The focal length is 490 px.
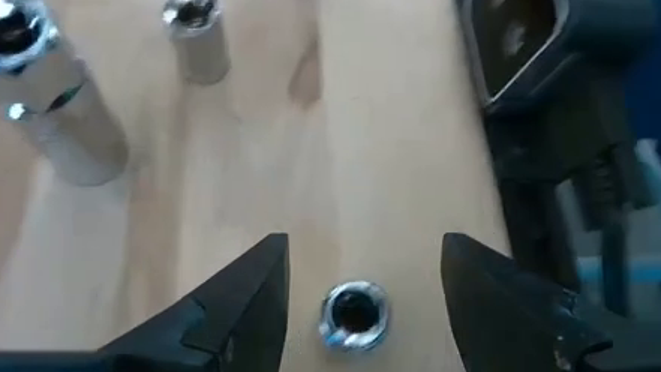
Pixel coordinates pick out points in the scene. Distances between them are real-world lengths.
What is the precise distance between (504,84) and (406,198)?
1.75 inches

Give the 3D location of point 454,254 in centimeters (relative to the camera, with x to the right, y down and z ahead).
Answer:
(2.5, 1.4, 9.8)

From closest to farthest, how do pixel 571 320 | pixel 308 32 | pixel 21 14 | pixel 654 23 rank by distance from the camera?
pixel 571 320
pixel 21 14
pixel 654 23
pixel 308 32

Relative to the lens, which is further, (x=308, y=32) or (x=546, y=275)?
(x=308, y=32)

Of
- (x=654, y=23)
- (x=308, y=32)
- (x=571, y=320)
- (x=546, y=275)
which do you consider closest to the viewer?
(x=571, y=320)

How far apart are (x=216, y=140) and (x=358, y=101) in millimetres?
49

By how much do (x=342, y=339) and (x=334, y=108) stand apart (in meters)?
0.079

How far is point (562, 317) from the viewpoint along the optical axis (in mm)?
69

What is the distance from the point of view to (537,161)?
15.5 centimetres

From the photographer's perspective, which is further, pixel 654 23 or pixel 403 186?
pixel 403 186

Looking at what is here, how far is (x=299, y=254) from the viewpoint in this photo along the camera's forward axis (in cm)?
14.2

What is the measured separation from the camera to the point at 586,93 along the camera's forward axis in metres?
0.123

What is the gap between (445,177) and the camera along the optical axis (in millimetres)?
156

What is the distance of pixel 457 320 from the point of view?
0.320 ft

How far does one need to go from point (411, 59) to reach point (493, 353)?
0.382ft

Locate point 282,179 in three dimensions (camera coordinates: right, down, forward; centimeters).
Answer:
(-1.5, -0.2, 15.0)

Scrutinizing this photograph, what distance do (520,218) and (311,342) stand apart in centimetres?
7.5

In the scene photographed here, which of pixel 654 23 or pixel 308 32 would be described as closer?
pixel 654 23

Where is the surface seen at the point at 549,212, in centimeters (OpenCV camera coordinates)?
(6.8, 0.8, 15.1)

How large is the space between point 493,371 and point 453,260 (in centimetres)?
2.4

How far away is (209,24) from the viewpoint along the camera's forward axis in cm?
13.8

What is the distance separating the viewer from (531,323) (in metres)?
0.070

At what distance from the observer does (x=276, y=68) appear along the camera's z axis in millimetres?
166
